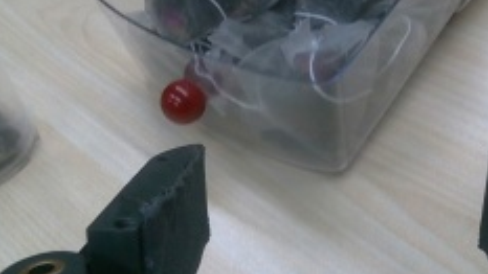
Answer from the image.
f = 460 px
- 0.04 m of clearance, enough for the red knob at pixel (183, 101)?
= yes
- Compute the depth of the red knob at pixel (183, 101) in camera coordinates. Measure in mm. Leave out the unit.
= 172
